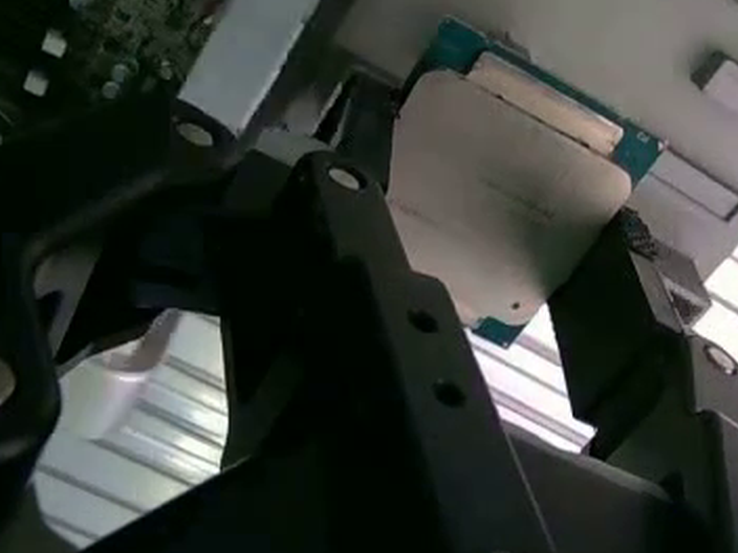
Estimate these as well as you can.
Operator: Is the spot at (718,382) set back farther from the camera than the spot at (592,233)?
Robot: no
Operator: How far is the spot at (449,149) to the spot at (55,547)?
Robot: about 9.2 centimetres
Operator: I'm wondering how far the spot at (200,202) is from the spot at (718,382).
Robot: about 7.4 centimetres
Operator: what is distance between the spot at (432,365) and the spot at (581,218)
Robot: about 7.3 centimetres
